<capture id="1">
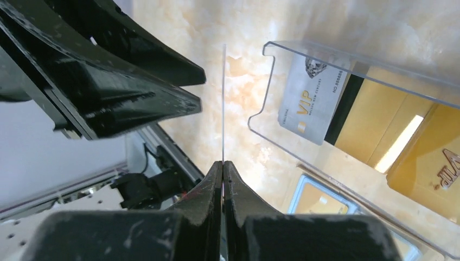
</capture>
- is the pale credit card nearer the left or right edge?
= right
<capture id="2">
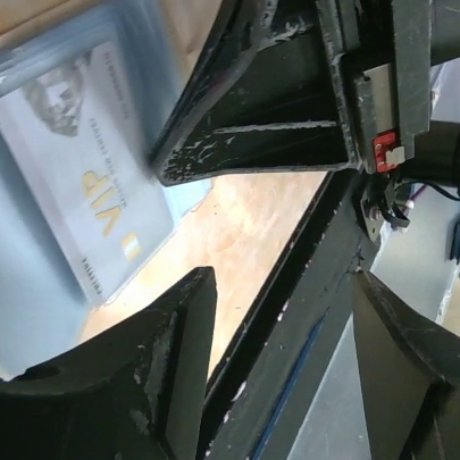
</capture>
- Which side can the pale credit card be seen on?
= left
